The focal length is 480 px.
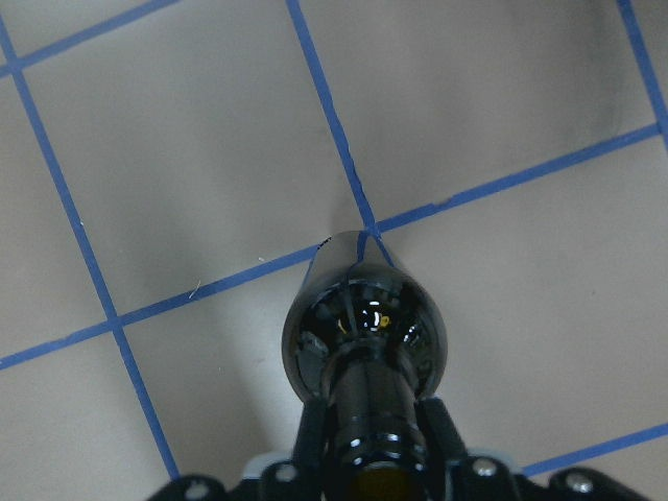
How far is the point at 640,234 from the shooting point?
1.264ft

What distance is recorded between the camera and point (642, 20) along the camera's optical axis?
0.371 metres

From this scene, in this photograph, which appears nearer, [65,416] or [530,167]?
[530,167]

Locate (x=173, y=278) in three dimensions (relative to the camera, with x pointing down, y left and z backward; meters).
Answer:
(0.026, 0.144, -0.417)

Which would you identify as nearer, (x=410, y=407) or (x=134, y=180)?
(x=410, y=407)

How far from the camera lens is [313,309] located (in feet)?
0.654

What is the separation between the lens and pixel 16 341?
0.433m

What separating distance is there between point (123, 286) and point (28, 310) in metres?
0.093

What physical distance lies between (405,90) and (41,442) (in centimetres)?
45.0

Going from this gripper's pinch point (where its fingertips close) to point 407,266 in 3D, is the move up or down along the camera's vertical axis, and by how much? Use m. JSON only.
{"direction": "up", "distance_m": 0.044}

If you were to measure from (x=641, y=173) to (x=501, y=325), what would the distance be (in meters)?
0.163

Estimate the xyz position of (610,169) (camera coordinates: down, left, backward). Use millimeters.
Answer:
(-62, -215, -383)

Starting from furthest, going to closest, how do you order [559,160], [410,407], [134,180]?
1. [134,180]
2. [559,160]
3. [410,407]

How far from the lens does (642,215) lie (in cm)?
38.4

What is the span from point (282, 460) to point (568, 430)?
1.203 ft

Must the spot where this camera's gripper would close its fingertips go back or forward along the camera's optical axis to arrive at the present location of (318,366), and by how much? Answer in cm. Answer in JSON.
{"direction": "forward", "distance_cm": 3.3}

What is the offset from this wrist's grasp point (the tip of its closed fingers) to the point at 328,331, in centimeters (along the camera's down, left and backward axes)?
(-2.7, 1.5, -3.1)

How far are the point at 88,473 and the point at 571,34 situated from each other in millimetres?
559

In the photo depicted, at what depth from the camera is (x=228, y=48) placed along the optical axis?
0.397 meters

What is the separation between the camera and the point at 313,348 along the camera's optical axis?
0.638 feet

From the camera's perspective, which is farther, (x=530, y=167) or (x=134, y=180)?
(x=134, y=180)

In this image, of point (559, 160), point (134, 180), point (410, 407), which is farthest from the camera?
point (134, 180)

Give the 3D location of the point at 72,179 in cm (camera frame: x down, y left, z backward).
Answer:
(-5.9, 23.1, -41.6)

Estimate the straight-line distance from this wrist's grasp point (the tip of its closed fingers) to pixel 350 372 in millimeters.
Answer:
20

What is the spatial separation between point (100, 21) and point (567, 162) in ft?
1.318

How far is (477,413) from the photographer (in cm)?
40.7

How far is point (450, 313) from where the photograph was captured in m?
0.402
